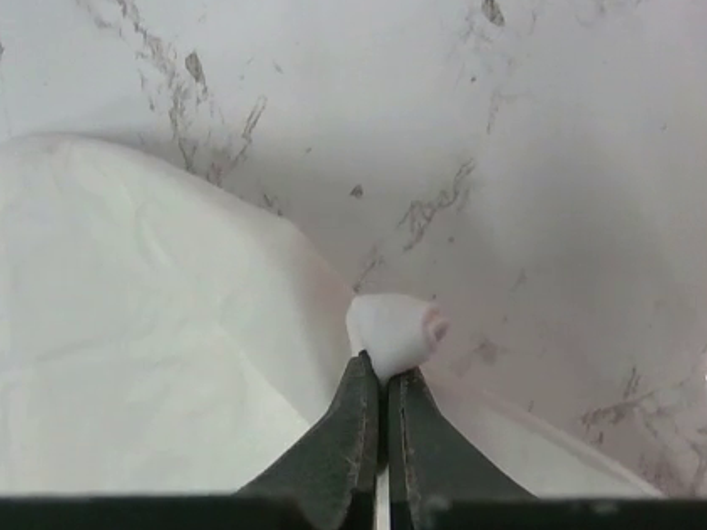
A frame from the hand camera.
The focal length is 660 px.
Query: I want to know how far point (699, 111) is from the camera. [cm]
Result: 20.2
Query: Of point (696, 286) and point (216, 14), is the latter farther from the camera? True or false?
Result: true
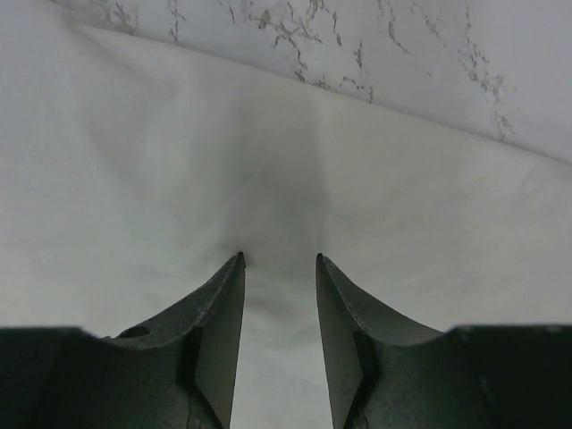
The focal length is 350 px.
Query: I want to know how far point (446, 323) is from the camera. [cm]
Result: 17.2
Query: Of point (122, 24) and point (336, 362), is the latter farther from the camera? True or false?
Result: false
